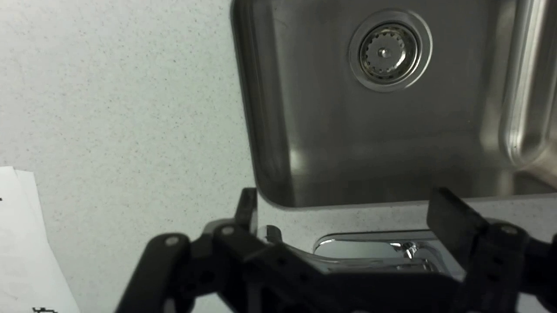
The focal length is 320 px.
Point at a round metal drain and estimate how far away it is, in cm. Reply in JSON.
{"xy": [389, 47], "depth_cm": 47.6}
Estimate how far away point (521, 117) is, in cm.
45.8
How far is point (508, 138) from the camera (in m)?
0.474
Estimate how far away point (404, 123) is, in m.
0.497
